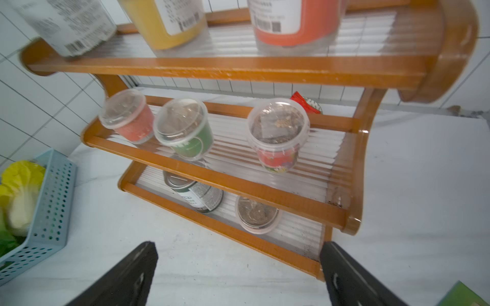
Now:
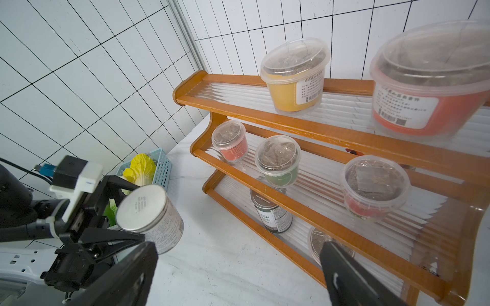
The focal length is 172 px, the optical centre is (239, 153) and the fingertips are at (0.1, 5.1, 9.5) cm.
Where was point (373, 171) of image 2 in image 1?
[277, 116]
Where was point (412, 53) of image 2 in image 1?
out of view
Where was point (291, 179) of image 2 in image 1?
[203, 147]
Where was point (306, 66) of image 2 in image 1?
out of view
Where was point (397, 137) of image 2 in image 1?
[279, 53]
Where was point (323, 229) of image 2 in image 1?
[241, 193]
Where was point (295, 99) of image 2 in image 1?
[163, 26]
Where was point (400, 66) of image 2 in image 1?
out of view
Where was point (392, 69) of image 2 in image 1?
out of view
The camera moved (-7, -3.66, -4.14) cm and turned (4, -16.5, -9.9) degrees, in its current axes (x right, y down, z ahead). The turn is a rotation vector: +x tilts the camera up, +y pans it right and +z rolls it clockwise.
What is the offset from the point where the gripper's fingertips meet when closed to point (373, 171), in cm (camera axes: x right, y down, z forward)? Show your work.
Same point in image 1: (277, 116)
Lens distortion: small
With the camera's turn undone = (277, 116) rotated by (-4, 16.5, 9.9) degrees = (339, 137)
Shift in x = 339 − 373 = -34 px
Pixels from centre = 339 − 239 = 100 px
Depth = (focal length × move right − pixels from centre × move ahead) ÷ shift = (172 × (-7) − 100 × (-4.14)) ÷ (-34) = (-1204 − (-414)) ÷ (-34) = -790 ÷ (-34) = 23.2 cm
Right of the camera ≈ 18.3 cm
Down from the camera ≈ 2.4 cm
From the fingertips = (right, down, depth) − fingertips = (18.3, 2.4, 23.2) − (0.1, 5.1, 9.5) = (18.2, -2.7, 13.7) cm
Would the fingertips close on that exact spot? no
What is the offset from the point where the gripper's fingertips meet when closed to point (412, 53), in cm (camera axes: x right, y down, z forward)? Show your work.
Same point in image 1: out of view, so can't triangulate
Depth ≈ 13.0 cm
Right of the camera ≈ 13.2 cm
Down from the camera ≈ -7.1 cm
From the fingertips = (right, down, depth) − fingertips = (13.2, -7.1, 13.0) − (0.1, 5.1, 9.5) = (13.1, -12.2, 3.5) cm
Would the fingertips close on that exact spot? no
